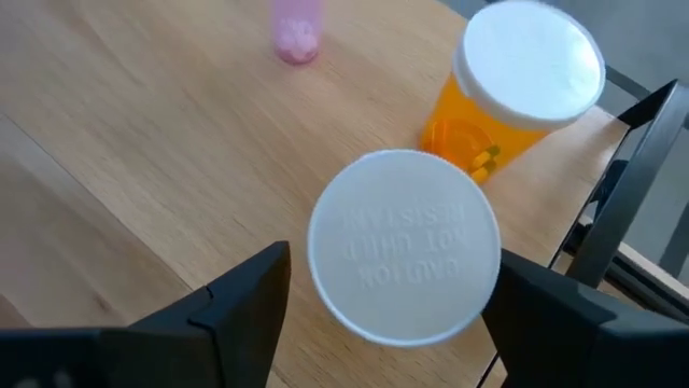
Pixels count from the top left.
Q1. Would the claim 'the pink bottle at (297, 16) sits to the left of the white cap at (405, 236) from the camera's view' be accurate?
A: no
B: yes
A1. B

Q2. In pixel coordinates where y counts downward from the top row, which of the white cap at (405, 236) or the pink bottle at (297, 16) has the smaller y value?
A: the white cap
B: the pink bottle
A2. B

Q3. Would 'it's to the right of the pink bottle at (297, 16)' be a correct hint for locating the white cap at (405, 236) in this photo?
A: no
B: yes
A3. B

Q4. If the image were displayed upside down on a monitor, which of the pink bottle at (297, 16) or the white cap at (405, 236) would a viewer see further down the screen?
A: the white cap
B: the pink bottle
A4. B

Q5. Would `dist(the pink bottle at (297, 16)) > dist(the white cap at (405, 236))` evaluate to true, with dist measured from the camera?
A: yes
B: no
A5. A

